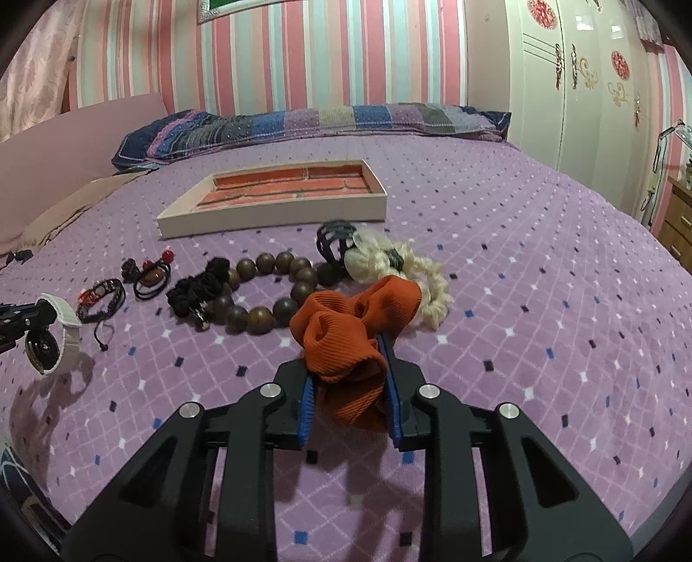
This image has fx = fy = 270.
Out of the point at (289, 70) and the point at (441, 418), which is closer in? Reply in plain English.
That's the point at (441, 418).
Give the depth of the point at (353, 138) relative to the camera. Roughly is fine. Reply in plain English.
It's about 99cm away.
Find the distance between the point at (379, 63) and the camera. Roughly is fine. Reply in plain English.
137cm, roughly.
What is the depth value of the point at (241, 119)? Roughly is fine. Reply in plain English.
Roughly 119cm from the viewpoint.
What's the camera's distance to the point at (260, 287)? Roughly is fine. Reply in plain English.
Approximately 23cm.
what is distance of the point at (434, 314) to the camera
Roughly is fine. Reply in plain English.
Around 18cm.
how far away is the point at (241, 119) from the point at (441, 418)
Roughly is fine. Reply in plain English.
I get 155cm.
